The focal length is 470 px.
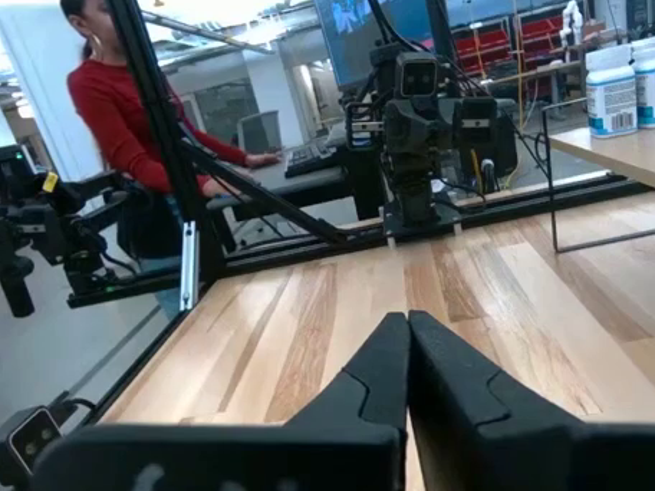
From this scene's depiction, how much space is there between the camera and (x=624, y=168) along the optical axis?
358 millimetres

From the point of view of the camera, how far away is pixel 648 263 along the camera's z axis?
0.483 m

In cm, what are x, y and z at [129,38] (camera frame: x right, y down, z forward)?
(-28.3, -30.0, 69.7)

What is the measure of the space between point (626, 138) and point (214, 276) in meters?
0.652

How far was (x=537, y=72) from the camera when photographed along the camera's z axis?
330.0 cm

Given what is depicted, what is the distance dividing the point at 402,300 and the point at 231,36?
430.0 cm

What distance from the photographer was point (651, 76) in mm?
417

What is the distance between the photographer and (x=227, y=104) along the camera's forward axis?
442.1 cm

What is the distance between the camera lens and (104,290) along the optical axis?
0.897m

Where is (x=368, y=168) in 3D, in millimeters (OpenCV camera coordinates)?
(101, -184, 1121)

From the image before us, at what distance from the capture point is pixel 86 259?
88.4 cm

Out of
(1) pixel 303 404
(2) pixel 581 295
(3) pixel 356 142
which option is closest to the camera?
(1) pixel 303 404

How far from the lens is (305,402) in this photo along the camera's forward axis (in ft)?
1.383

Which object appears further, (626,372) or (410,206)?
(410,206)

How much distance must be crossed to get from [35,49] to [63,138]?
17.26 inches

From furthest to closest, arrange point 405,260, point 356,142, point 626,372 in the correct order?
point 405,260 → point 356,142 → point 626,372

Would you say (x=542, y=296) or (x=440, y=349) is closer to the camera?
(x=440, y=349)

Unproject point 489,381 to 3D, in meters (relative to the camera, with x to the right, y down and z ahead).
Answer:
(0.025, 0.021, 0.069)

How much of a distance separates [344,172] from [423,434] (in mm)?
1123

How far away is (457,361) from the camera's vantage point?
0.076m

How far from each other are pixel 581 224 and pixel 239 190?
536mm

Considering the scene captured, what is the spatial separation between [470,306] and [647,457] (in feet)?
1.608

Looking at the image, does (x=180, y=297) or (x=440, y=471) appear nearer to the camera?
(x=440, y=471)
